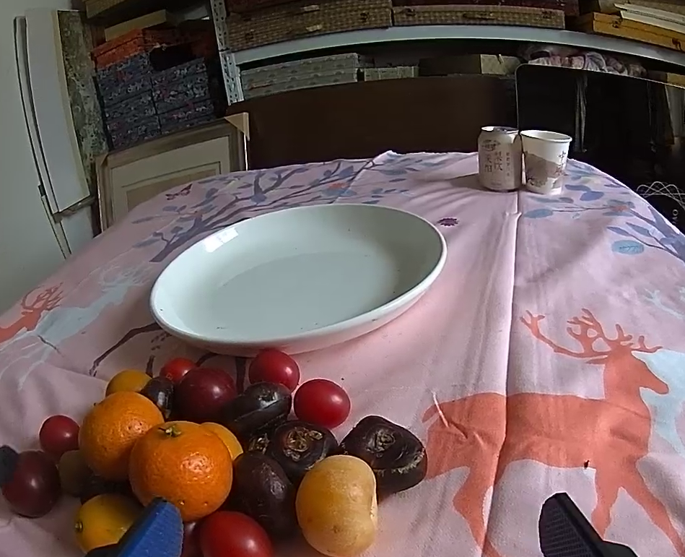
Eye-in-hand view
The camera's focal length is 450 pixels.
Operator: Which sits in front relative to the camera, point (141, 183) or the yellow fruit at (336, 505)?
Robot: yellow fruit at (336, 505)
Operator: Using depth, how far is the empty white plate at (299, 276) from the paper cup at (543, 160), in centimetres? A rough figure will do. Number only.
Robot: 39
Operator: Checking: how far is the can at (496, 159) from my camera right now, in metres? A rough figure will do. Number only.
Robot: 0.59
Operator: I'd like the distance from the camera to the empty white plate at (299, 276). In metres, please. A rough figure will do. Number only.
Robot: 0.41
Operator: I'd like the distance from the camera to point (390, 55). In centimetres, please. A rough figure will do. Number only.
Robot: 141
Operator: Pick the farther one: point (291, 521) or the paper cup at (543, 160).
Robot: paper cup at (543, 160)
